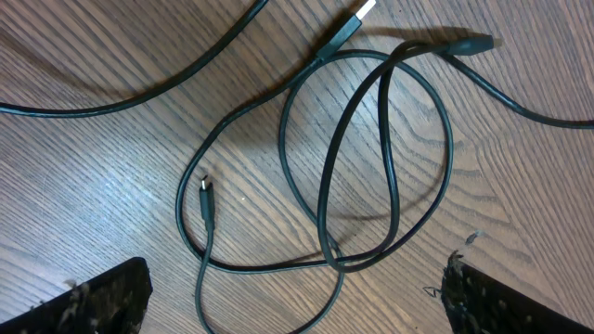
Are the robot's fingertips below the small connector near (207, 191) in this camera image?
Yes.
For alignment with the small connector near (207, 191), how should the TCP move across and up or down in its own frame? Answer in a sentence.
Shift 6.0 cm to the left and 3.0 cm down.
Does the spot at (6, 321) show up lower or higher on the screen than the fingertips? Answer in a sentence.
In the picture, the spot at (6, 321) appears lower than the fingertips.
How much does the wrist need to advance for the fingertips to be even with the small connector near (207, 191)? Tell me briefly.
Approx. 10.2 cm.
